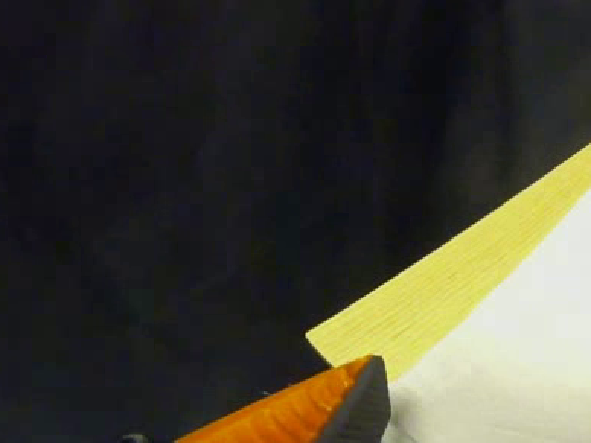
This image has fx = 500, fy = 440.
Prompt: The surface at x=340, y=408 is how far from the surface at x=145, y=124 (centimetres)?
Response: 38.1 centimeters

Prompt: does the surface at x=340, y=408 exceed 20 centimeters in distance from the camera
True or false?
Response: false

Prompt: Which would the camera see as farther away: the surface at x=277, y=216 or the surface at x=145, y=124?
Response: the surface at x=277, y=216

Prompt: If you measured straight from the surface at x=314, y=427 to the surface at x=214, y=113 with a ruler, what would you get (centimetres)?
Response: 39.5 centimeters

Prompt: how far away is the surface at x=314, y=427 from the camera in this shot
Measure in centimetres.
Response: 11.2 centimeters

